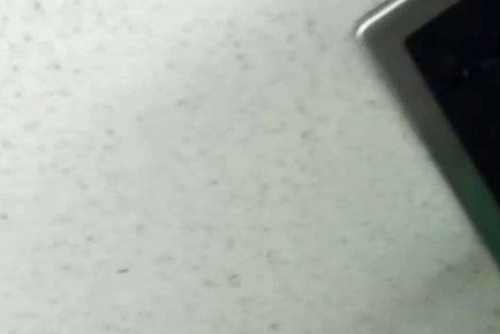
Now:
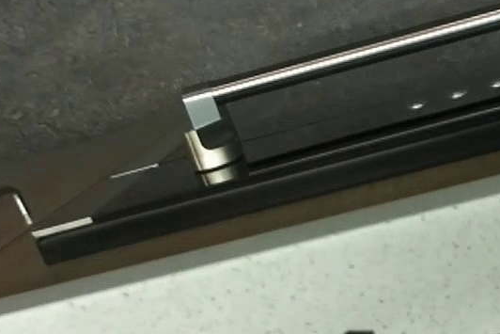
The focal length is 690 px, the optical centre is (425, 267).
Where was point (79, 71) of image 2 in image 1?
hidden
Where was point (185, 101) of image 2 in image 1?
out of view
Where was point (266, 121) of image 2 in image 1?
out of view
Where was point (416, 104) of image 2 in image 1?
out of view
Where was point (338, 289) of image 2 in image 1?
out of view
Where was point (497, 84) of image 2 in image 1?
out of view
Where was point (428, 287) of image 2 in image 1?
out of view
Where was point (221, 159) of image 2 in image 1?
out of view
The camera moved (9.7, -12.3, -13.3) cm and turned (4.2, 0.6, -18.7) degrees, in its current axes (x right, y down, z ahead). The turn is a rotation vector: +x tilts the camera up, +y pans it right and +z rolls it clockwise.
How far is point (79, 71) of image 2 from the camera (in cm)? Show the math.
Same point in image 1: hidden, so can't triangulate
Estimated depth ≈ 117.9 cm
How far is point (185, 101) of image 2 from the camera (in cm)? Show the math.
Same point in image 1: out of view, so can't triangulate
Estimated depth ≈ 58.2 cm
